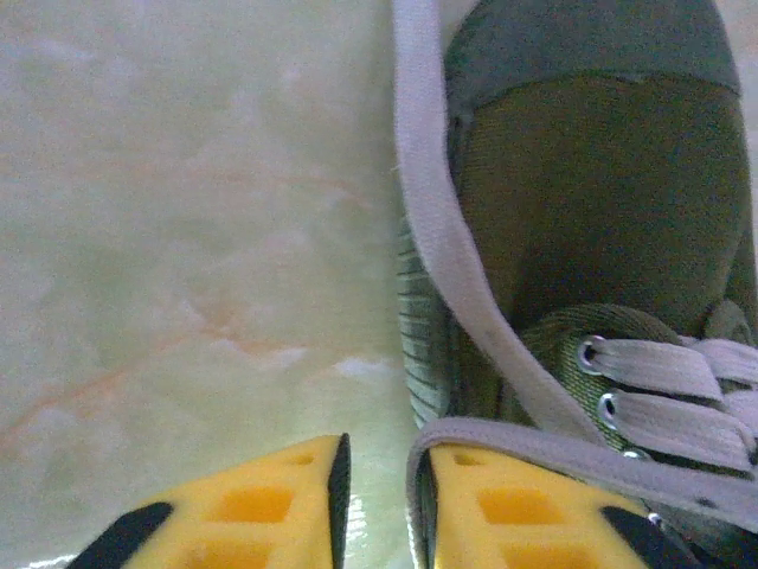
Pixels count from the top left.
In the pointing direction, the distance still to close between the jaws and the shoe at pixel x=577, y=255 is 2.5 cm.
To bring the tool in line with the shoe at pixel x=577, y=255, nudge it right.
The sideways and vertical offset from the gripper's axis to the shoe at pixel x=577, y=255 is 4.2 cm right and 2.8 cm up.
